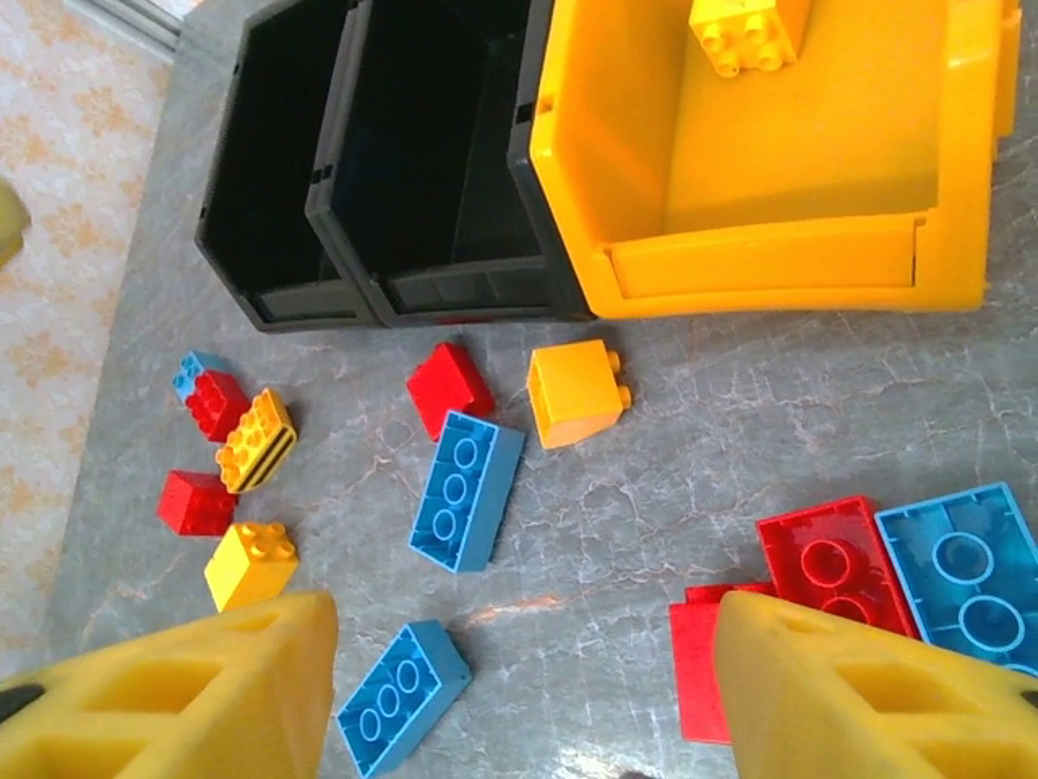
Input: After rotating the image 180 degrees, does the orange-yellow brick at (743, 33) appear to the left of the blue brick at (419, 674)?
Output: yes
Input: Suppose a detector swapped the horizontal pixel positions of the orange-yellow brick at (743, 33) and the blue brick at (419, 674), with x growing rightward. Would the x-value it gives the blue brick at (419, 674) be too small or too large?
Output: too large
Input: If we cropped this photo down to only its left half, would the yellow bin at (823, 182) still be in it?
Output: no
